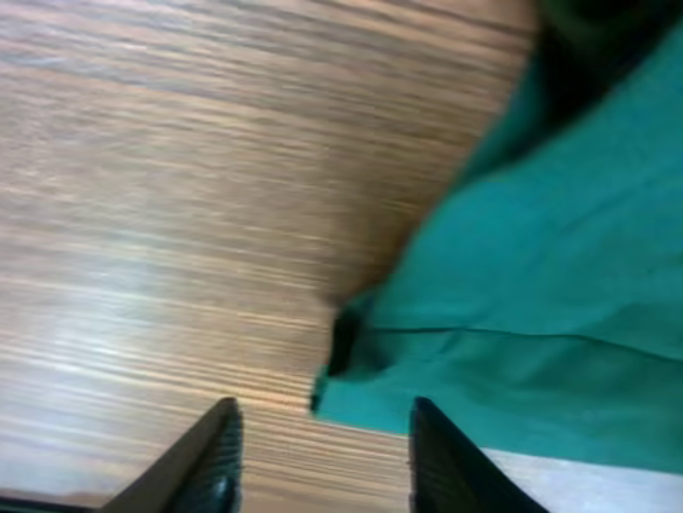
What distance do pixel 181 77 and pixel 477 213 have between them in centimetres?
6.6

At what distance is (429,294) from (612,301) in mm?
45

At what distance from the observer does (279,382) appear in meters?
0.167

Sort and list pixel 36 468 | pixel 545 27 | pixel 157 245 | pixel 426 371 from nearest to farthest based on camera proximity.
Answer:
1. pixel 545 27
2. pixel 157 245
3. pixel 426 371
4. pixel 36 468

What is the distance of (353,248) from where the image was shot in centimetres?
11.7

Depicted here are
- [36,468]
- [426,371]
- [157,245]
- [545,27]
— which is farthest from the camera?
[36,468]

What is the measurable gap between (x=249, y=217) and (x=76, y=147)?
41 mm

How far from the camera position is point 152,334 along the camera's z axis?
5.89 inches

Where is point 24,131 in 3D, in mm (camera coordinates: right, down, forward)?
(-68, -27, 97)

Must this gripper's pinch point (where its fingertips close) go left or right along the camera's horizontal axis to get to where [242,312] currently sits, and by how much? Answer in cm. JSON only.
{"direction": "left", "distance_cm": 2.6}

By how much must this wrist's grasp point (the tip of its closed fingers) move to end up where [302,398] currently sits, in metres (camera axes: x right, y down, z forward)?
(-0.012, 0.020, 0.080)

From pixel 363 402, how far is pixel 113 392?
0.333 ft

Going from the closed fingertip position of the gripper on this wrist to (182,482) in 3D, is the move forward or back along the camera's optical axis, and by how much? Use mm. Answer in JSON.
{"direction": "back", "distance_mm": 34}

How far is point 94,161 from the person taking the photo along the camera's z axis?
10.2 centimetres

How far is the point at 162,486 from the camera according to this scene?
0.196 ft

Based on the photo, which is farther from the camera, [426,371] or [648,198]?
[426,371]

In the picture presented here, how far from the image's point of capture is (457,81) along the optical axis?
0.085m

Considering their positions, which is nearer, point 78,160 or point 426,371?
point 78,160

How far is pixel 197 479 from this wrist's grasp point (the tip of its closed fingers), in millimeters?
35

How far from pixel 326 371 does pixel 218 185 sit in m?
0.079

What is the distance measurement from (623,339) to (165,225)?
4.96 inches

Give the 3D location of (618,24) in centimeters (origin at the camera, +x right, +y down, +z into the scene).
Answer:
(4.4, -3.7, 7.4)

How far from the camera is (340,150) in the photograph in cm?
9.7

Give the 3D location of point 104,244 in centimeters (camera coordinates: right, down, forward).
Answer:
(-6.3, -0.3, 12.0)

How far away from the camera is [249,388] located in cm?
17.2

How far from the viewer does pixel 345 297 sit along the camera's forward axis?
130 millimetres

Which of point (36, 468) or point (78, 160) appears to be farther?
point (36, 468)
